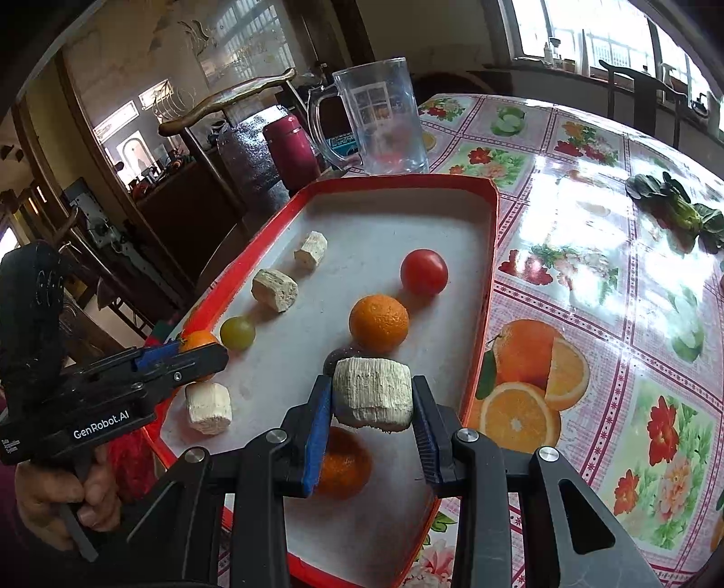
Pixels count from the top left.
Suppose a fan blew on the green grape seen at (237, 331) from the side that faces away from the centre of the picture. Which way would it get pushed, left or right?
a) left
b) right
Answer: b)
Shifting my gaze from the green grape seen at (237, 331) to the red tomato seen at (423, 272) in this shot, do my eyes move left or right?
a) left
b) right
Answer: b)
